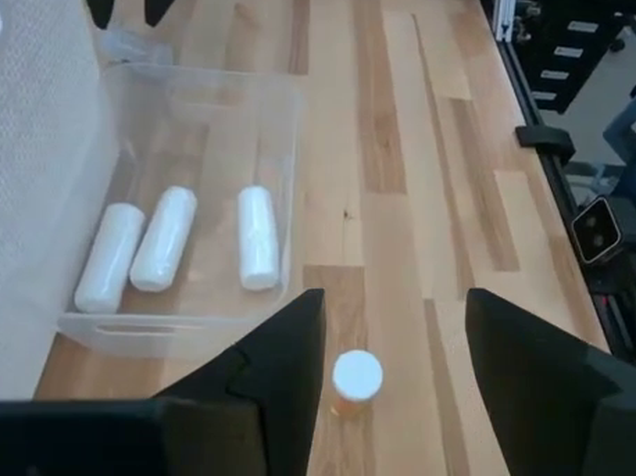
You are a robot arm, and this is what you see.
Aligning with the white ribbed cap. Lateral correction? Vertical correction? I need it in millimeters. Answer in JSON. Count right and up as positive.
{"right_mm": -14, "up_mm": -100}
Along the gripper's pointing direction, would the white ribbed cap lie beyond a 81 millimeters advance? Answer in JSON.
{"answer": true}
how far is the white cylinder located at column 159, row 254 away from the gripper tips
I need it in millimeters. Answer in JSON.
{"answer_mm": 241}
